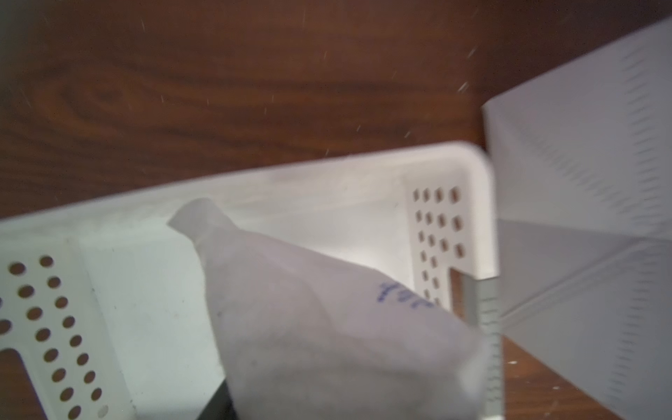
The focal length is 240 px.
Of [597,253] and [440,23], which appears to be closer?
[597,253]

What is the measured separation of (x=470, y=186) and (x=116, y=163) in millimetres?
243

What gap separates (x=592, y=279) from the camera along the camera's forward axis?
0.431ft

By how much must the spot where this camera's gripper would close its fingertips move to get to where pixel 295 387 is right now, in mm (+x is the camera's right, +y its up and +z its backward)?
(-11, 11, 33)

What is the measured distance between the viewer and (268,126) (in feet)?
0.592

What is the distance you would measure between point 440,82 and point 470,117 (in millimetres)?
35

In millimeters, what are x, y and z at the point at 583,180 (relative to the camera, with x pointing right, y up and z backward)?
(131, 24, -124)

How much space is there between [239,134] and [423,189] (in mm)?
144

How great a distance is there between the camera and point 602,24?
18.3 cm

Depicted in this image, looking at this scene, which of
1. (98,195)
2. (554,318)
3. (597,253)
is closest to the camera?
(597,253)

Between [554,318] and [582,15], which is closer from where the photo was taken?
[554,318]

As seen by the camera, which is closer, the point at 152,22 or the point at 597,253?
the point at 597,253

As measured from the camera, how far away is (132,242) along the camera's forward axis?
0.187 m

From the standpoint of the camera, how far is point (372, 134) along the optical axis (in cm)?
18.5

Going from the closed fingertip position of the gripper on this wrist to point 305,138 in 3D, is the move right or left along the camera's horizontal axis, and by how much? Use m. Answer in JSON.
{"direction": "left", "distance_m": 0.025}

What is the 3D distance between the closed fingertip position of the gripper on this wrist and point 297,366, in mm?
37

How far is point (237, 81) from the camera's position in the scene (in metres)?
0.174

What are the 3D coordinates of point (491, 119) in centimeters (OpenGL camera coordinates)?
(11.9, 7.8, -18.0)

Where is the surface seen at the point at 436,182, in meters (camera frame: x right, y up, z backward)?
(0.065, 0.028, -0.151)

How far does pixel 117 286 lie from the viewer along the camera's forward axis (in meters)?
0.192

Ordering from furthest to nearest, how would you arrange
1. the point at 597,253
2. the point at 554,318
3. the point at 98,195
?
the point at 98,195, the point at 554,318, the point at 597,253

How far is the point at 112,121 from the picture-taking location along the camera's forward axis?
0.568ft

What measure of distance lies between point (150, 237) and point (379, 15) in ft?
0.775

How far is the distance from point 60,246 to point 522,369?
411 mm

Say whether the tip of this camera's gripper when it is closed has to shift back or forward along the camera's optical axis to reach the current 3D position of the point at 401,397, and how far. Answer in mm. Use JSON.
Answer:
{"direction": "back", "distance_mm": 36}

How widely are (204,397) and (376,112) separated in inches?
10.72

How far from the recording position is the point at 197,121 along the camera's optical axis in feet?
0.580
